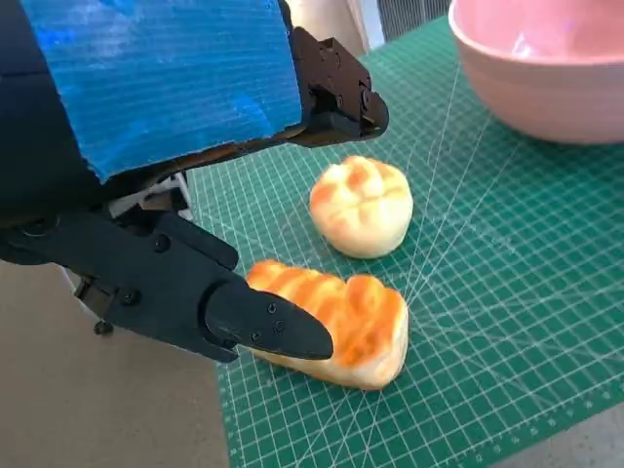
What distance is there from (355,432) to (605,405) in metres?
0.119

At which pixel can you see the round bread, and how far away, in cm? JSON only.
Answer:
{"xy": [362, 206], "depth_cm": 25.5}

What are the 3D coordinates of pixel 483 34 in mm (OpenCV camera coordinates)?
(133, -156, 292)

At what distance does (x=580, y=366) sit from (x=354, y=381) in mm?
113

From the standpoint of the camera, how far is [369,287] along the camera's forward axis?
20.4 centimetres

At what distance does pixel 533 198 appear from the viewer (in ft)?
0.847

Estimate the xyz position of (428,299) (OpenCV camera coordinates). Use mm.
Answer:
(73, 39, 236)

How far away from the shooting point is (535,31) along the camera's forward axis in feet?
1.034

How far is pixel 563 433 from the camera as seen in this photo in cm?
17.5

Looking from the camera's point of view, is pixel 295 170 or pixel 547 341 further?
pixel 295 170

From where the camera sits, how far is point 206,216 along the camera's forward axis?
356mm

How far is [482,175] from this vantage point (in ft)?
0.934

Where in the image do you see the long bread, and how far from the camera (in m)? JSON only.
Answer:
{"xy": [336, 322], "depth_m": 0.198}

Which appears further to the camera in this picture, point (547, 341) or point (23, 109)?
point (547, 341)

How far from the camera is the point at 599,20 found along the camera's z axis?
30.9cm

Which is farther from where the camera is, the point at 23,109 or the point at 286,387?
the point at 286,387

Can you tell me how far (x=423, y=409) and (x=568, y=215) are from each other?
154 mm

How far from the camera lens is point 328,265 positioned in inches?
10.91

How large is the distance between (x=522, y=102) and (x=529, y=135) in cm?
3.8
